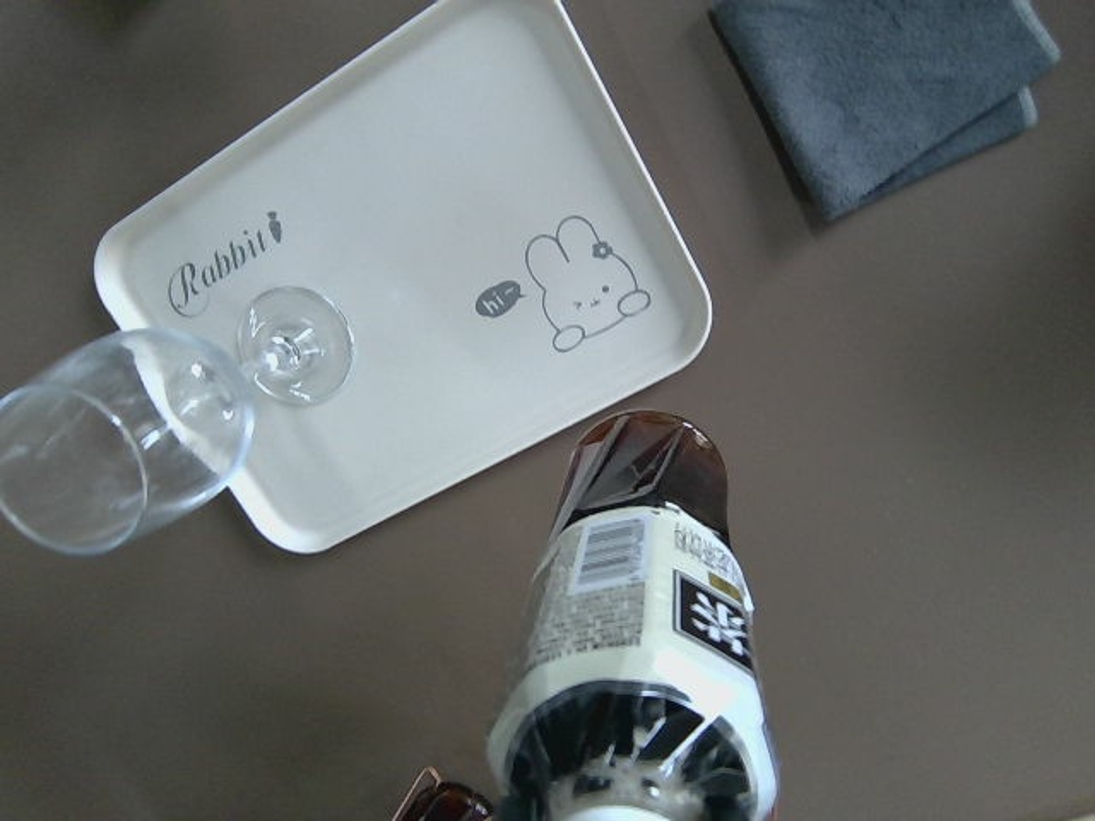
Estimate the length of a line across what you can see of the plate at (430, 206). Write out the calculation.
Actual size ≈ 22.5 cm
Opposite edges: (302, 95), (491, 463)
Apparent size = √((491 − 302)² + (463 − 95)²) = 414 px
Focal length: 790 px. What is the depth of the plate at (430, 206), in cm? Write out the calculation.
Depth = focal length × actual size ÷ apparent size = 790 × 22.5 ÷ 414 = 42.9 cm
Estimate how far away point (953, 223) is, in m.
0.402
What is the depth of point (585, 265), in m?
0.430
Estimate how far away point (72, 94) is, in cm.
43.7
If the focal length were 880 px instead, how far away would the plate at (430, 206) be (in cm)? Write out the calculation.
Depth = focal length × actual size ÷ apparent size = 880 × 22.5 ÷ 414 = 47.8 cm
